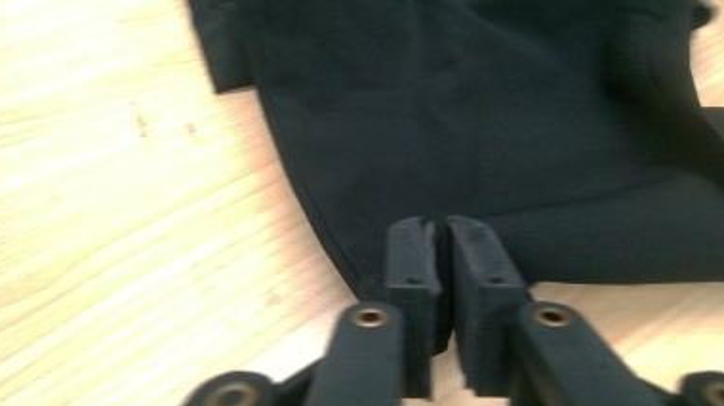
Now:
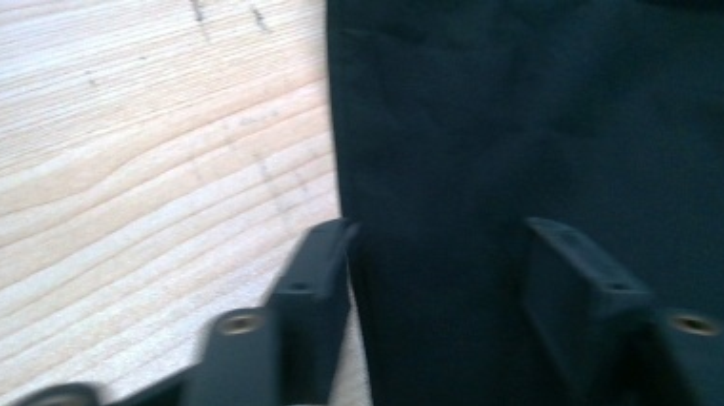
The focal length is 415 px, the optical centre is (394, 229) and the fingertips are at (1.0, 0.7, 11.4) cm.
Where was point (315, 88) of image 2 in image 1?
[234, 187]
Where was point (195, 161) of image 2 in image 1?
[136, 256]
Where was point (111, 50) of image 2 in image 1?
[70, 169]
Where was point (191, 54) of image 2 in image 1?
[136, 166]
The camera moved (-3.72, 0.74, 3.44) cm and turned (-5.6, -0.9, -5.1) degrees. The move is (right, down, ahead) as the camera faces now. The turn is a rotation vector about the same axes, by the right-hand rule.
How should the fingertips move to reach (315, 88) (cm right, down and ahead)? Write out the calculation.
Match in image 1: (234, 187)
Lens distortion: small
With the camera's turn undone = (234, 187) rotated by (5.6, 0.9, 5.1) degrees = (245, 132)
Parallax in x = 245 - 315 = -70 px
Pixels from centre = 245 - 394 = -149 px
Depth = (focal length * move right - pixels from centre * move ahead) / parallax = (415 * (-3.72) - (-149) * 3.44) / (-70) = (-1543.8 - (-512.56)) / (-70) = -1031.24 / (-70) = 14.7 cm
Right of the camera = (x - centre x) * depth / focal length = (315 - 394) * 14.7 / 415 = -2.8 cm
Down from the camera = (y - centre y) * depth / focal length = (88 - 229) * 14.7 / 415 = -5.0 cm
From the fingertips = (right, down, depth) - fingertips = (-2.8, -5.0, 14.7) - (1.0, 0.7, 11.4) = (-3.8, -5.7, 3.3) cm
Between the fingers? no
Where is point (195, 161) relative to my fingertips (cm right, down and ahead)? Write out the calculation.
Match in image 1: (136, 256)
Lens distortion: small
With the camera's turn undone = (136, 256) rotated by (5.6, 0.9, 5.1) degrees = (145, 193)
Parallax in x = 145 - 195 = -50 px
Pixels from centre = 145 - 394 = -249 px
Depth = (focal length * move right - pixels from centre * move ahead) / parallax = (415 * (-3.72) - (-249) * 3.44) / (-50) = (-1543.8 - (-856.56)) / (-50) = -687.24 / (-50) = 13.7 cm
Right of the camera = (x - centre x) * depth / focal length = (195 - 394) * 13.7 / 415 = -6.6 cm
Down from the camera = (y - centre y) * depth / focal length = (161 - 229) * 13.7 / 415 = -2.2 cm
From the fingertips = (right, down, depth) - fingertips = (-6.6, -2.2, 13.7) - (1.0, 0.7, 11.4) = (-7.6, -2.9, 2.3) cm
Between the fingers? no
